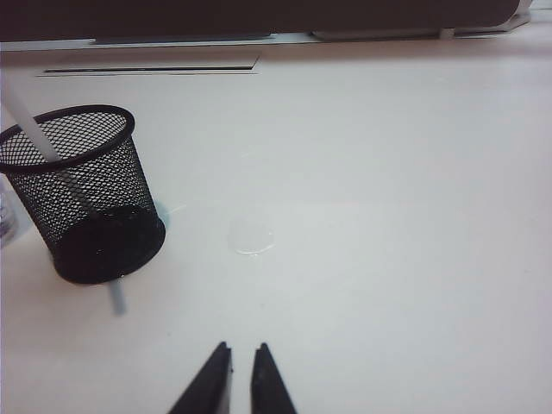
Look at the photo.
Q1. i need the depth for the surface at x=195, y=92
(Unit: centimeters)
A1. About 56.0 cm.

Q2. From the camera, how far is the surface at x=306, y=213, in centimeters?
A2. About 32.8 cm.

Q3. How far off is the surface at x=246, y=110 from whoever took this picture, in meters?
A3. About 0.502 m.

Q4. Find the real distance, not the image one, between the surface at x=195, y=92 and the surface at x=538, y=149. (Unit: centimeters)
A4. About 42.6 cm.

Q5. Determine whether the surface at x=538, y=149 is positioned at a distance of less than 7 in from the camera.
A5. No.

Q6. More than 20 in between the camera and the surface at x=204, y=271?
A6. No.

